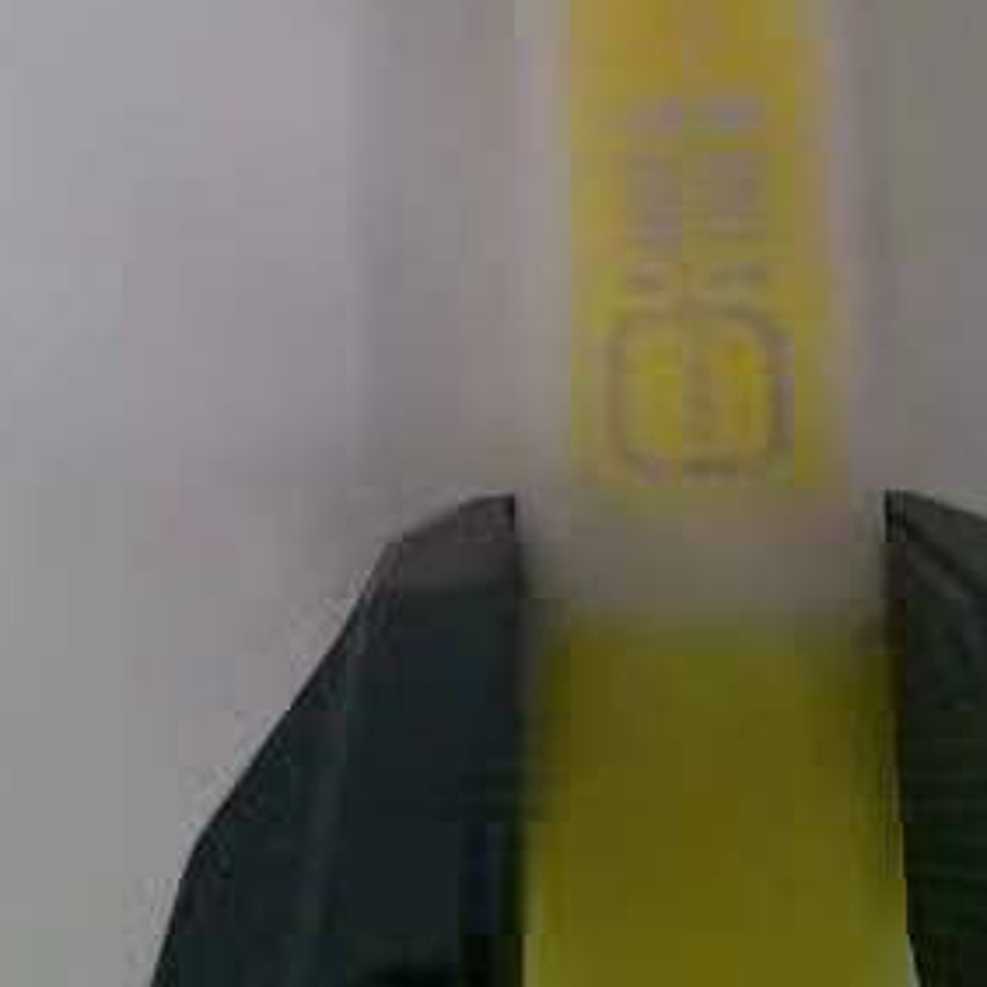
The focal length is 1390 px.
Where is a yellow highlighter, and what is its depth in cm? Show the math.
Pixel: (705, 428)
Opposite edges: (535, 415), (860, 414)
Apparent size = sqrt((860 - 535)^2 + (415 - 414)^2) = 325 px
Real size ≈ 2.2 cm
Distance from the camera = focal length * real size / apparent size = 1390 * 2.2 / 325 = 9.4 cm
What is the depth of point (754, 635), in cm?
8.7
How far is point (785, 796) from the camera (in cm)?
8.5
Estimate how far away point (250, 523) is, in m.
0.109
